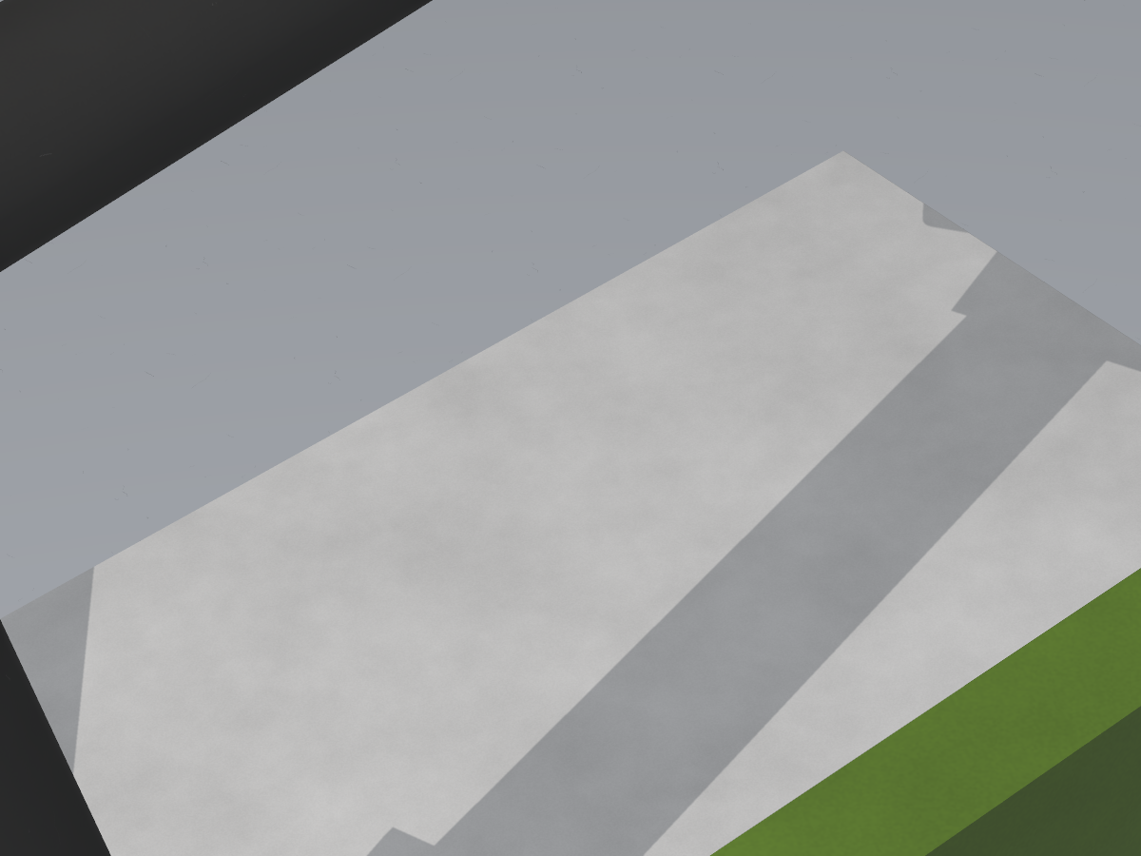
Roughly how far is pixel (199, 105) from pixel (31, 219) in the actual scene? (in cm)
approx 6 cm
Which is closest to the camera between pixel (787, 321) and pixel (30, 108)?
Pixel (30, 108) is nearer the lens.
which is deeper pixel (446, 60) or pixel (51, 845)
It would be pixel (446, 60).
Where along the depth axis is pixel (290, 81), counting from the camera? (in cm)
I'd estimate 78 cm.
